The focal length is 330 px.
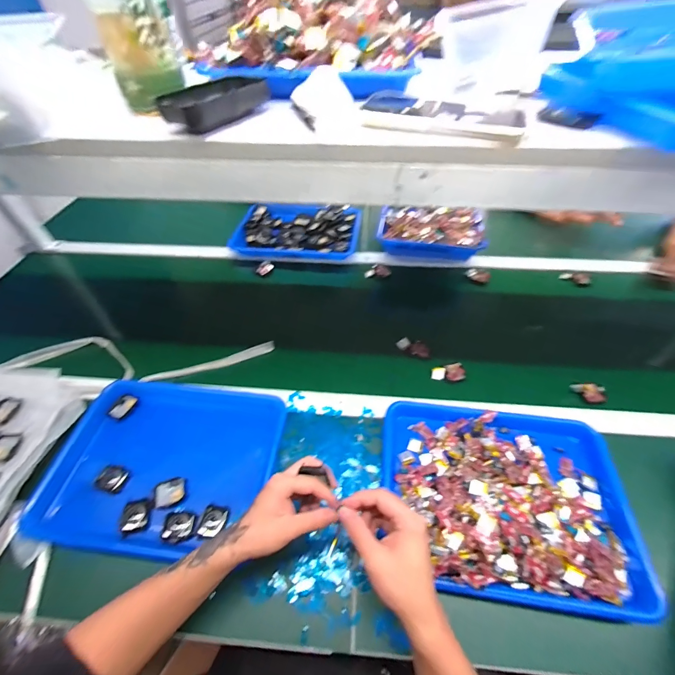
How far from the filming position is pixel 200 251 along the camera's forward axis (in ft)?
2.955

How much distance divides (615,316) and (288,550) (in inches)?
32.94

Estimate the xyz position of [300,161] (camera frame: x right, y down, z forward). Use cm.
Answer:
(-3.5, -16.7, 31.0)

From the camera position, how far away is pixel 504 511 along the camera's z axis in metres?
0.425

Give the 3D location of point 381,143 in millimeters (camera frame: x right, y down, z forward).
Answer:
(39, -173, 290)

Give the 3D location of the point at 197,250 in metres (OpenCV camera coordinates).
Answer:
(-0.383, -0.238, 0.896)

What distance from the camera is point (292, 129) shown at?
0.992 ft

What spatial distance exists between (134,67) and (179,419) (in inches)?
20.13

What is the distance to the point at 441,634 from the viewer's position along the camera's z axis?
0.302 meters

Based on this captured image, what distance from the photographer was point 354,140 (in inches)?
11.49

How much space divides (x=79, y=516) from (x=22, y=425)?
0.579 ft

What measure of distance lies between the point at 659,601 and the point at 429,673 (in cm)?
29.4

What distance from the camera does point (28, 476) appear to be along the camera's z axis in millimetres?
491

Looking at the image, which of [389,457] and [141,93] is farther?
[389,457]

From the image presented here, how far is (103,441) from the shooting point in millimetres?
543

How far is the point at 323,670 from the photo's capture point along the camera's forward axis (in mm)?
450

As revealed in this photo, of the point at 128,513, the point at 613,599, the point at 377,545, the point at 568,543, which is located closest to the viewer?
the point at 377,545

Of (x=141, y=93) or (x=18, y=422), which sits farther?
(x=18, y=422)

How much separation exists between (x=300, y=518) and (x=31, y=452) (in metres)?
0.453

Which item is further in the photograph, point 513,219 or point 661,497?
point 513,219

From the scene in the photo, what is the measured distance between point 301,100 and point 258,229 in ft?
1.913

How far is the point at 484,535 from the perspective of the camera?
40.7 centimetres

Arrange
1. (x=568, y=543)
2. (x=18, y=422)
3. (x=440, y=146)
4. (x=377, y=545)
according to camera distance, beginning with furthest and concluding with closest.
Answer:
(x=18, y=422) > (x=568, y=543) > (x=377, y=545) > (x=440, y=146)
